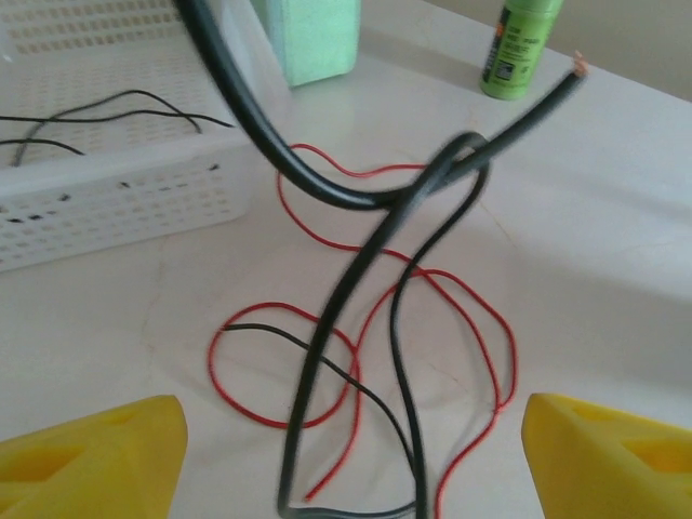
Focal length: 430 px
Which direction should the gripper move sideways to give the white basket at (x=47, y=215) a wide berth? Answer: Right.
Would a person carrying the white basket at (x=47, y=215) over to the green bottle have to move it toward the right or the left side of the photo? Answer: Right.
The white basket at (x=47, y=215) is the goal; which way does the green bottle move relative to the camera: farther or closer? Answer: Closer.
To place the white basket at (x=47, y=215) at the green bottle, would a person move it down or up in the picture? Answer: Up.
